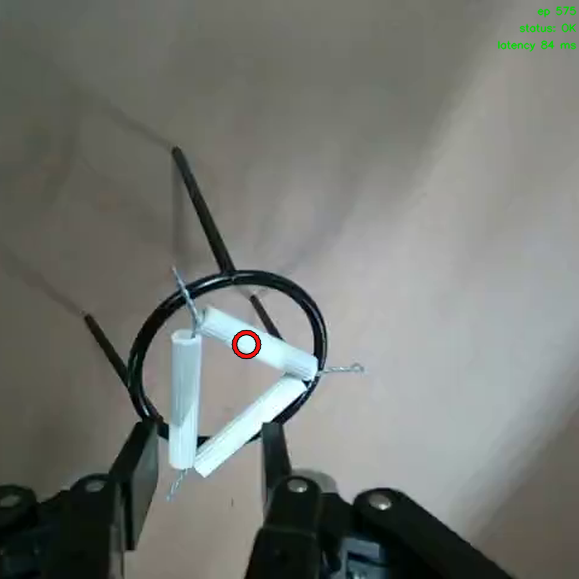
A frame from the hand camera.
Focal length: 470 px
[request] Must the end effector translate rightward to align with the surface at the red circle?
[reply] yes
